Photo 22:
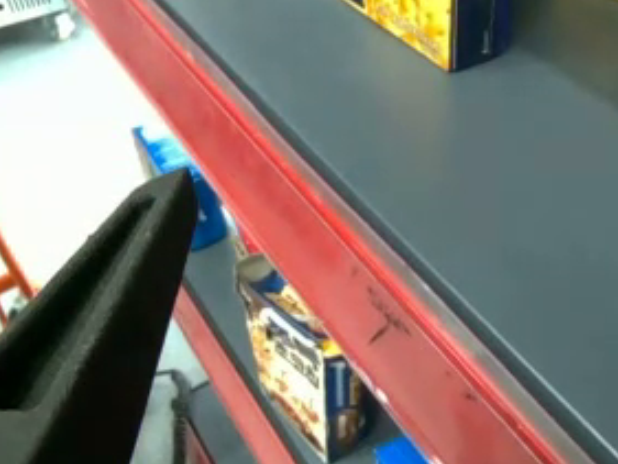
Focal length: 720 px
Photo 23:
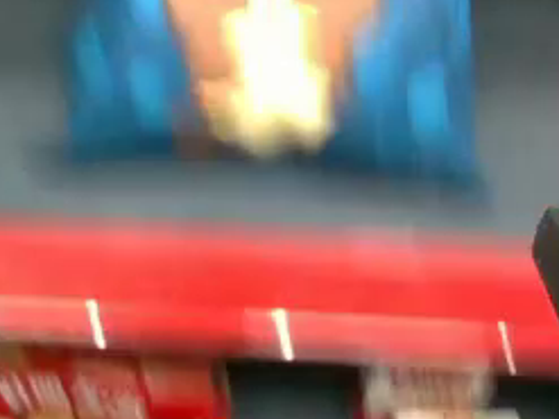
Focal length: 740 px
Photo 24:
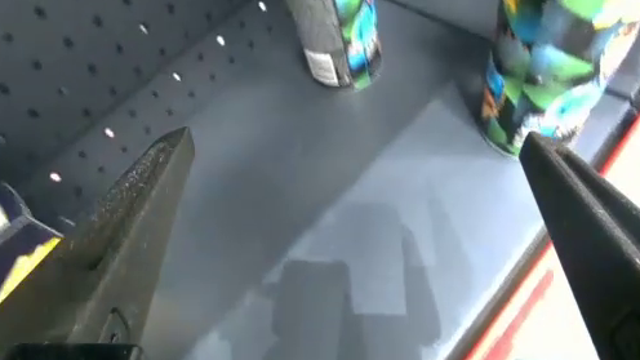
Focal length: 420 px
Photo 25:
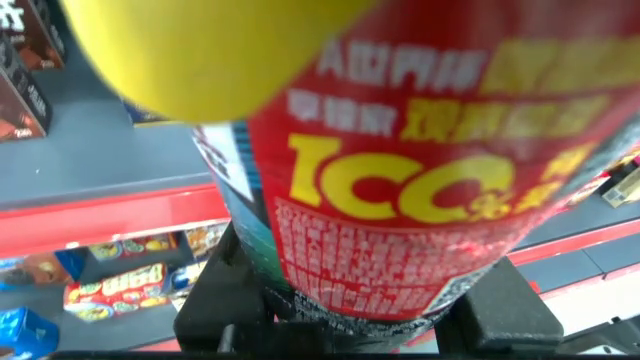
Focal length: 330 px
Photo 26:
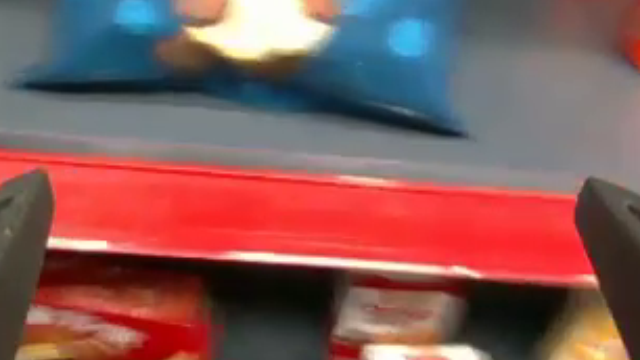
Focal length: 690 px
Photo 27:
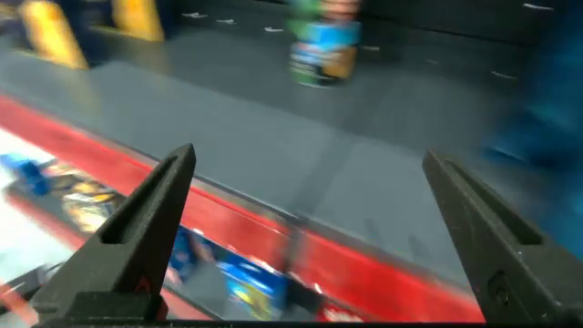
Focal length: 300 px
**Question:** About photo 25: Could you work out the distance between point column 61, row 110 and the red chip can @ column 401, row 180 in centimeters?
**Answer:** 38.3

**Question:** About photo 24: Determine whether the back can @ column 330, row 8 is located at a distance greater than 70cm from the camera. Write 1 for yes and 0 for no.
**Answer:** 0

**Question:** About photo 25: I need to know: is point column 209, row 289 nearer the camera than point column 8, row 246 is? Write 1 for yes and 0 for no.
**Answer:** 1

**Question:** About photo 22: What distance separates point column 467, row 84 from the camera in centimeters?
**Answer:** 33.6

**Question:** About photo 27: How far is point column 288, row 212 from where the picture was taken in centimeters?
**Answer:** 23.4

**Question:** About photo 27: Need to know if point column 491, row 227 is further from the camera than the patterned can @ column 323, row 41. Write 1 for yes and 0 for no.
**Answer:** 0

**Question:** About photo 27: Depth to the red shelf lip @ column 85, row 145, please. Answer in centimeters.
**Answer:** 32.4

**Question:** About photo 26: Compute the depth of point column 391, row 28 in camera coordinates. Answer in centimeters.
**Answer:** 28.5

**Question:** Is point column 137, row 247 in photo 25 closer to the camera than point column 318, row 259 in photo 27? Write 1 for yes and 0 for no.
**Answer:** 0

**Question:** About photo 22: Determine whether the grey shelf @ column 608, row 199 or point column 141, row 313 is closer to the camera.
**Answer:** point column 141, row 313

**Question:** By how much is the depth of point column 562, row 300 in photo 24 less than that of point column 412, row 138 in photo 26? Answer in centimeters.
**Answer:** 4.9

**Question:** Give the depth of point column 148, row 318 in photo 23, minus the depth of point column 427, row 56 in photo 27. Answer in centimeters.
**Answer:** -8.5

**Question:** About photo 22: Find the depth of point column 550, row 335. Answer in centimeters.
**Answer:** 23.1

